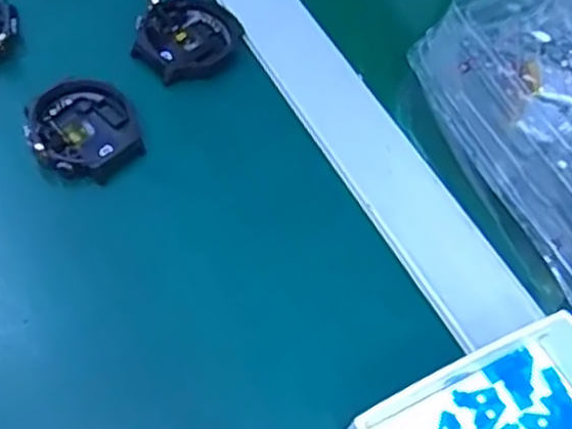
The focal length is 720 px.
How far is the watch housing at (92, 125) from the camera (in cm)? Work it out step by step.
Edges: (23, 130), (141, 130)
Physical size ≈ 5.5 cm
Size in the image = 141 - 23 = 118 px
Distance from the camera = focal length * physical size / size in the image = 720 * 5.5 / 118 = 33.6 cm
